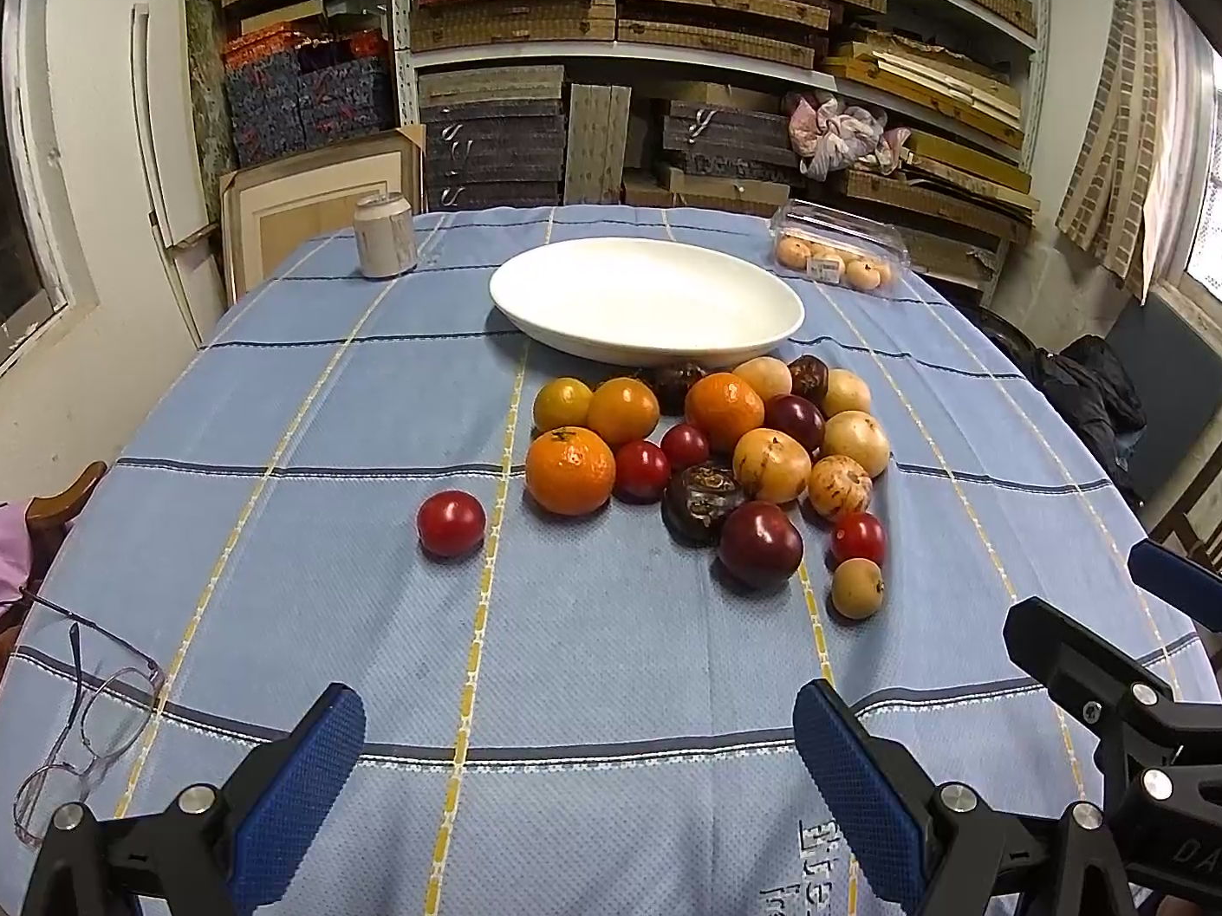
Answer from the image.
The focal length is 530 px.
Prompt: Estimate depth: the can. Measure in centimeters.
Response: 46.8cm

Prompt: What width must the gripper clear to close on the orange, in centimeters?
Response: 4.5cm

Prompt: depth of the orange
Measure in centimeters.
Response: 25.7cm

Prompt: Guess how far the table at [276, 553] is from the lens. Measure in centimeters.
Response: 25.9cm

